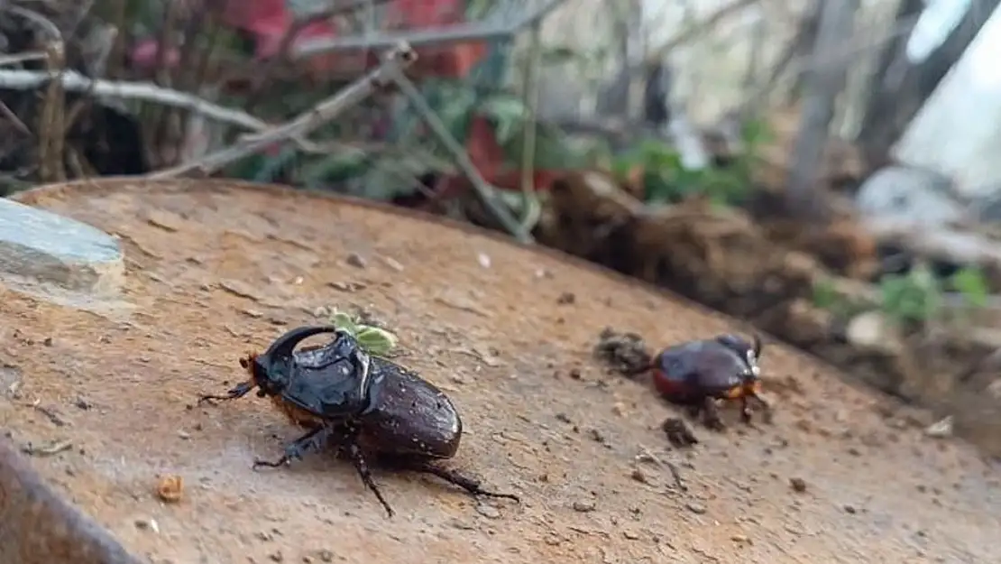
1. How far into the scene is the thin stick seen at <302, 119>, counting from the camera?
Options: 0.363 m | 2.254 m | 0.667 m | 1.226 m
0.363 m
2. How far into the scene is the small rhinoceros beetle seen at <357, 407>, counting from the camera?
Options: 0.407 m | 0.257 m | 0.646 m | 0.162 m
0.257 m
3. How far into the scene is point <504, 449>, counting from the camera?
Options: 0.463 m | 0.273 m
0.273 m
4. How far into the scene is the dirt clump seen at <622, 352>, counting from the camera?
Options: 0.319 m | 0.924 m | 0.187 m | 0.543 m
0.319 m
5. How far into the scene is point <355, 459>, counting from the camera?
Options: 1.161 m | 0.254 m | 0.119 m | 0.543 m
0.254 m
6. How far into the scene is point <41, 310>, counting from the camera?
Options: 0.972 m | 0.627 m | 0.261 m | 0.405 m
0.261 m
